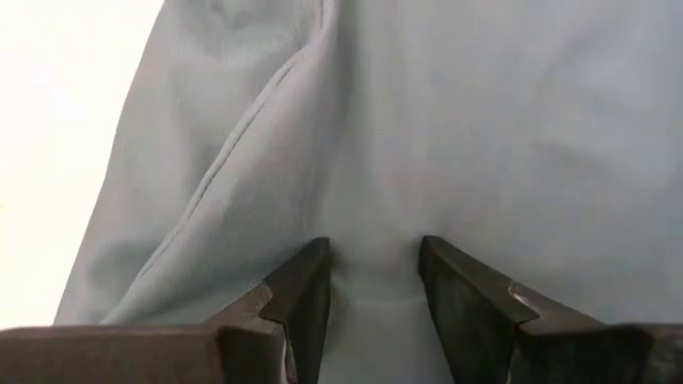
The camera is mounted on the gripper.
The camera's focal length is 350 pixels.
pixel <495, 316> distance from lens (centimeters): 6.3
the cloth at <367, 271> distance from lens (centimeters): 10.7
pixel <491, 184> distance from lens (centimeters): 10.6
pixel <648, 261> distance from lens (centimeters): 10.0
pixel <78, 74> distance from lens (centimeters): 13.0
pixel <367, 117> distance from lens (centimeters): 10.9
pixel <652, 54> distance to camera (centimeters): 10.0
